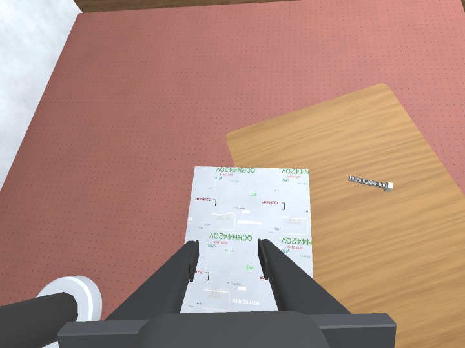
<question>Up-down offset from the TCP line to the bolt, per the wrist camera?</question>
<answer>Up: 1.6cm.</answer>
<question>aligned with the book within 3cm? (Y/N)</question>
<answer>N.</answer>
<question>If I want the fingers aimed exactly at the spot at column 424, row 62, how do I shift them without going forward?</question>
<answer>Right: 32.3cm and up: 20.2cm.</answer>
